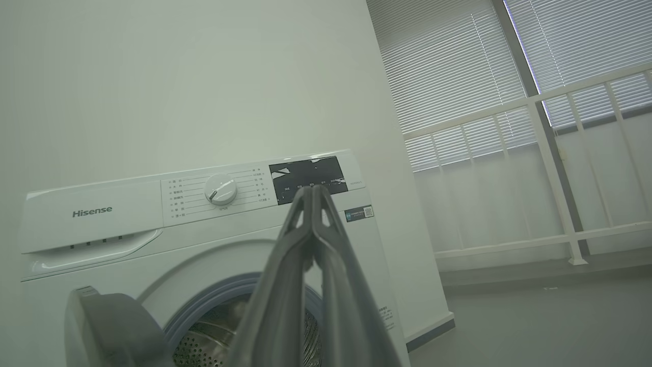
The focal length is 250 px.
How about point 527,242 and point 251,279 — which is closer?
point 251,279

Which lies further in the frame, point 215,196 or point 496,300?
point 496,300

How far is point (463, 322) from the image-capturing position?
1.196 meters

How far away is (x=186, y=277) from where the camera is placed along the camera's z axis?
421mm

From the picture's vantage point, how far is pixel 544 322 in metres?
1.030

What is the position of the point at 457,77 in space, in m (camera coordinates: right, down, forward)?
(0.844, -0.619, 1.565)

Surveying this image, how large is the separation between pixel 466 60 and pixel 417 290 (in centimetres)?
138.6

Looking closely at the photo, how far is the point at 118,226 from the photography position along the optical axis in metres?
0.387

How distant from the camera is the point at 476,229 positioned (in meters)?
1.651

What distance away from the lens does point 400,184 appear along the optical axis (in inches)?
47.12

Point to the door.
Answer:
(112, 331)

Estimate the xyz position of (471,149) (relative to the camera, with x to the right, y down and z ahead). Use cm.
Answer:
(97.1, -16.9, 162.6)

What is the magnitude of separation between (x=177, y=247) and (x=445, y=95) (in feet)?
5.576

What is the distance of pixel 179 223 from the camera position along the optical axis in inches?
16.36

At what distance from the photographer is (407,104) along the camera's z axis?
167.6 cm

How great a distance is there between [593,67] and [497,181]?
2.605ft

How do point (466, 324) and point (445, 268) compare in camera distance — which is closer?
point (466, 324)

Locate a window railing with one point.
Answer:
(553,178)

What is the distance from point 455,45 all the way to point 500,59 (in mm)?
279
